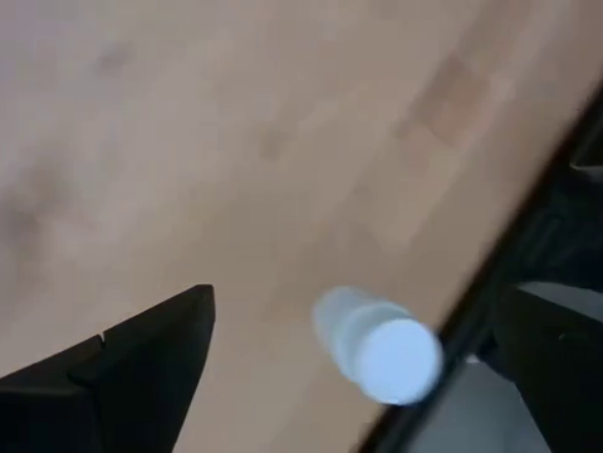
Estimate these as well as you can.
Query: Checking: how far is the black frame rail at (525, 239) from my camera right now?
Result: Estimated at 25.2 centimetres.
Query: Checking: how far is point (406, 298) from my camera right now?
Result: Estimated at 23.7 centimetres.
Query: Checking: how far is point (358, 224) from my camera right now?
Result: Estimated at 22.9 centimetres.
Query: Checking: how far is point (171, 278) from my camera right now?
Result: Estimated at 20.5 centimetres.
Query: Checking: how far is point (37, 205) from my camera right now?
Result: Estimated at 19.0 centimetres.
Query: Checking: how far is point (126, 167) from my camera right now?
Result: Estimated at 19.9 centimetres.
